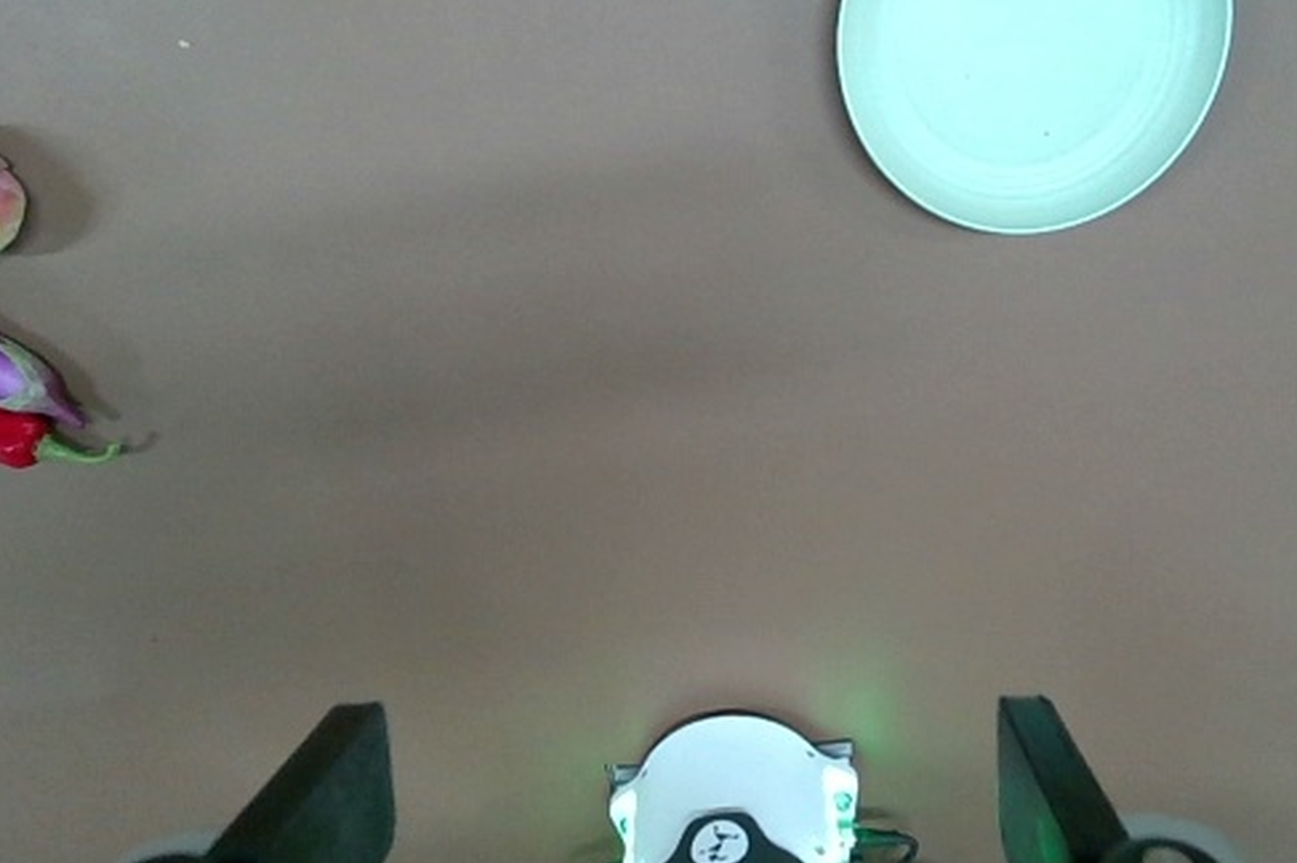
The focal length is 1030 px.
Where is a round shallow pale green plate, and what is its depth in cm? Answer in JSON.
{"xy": [1034, 25], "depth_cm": 58.9}
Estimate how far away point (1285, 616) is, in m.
0.735
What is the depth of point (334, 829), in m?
0.129
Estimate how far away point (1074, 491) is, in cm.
69.8
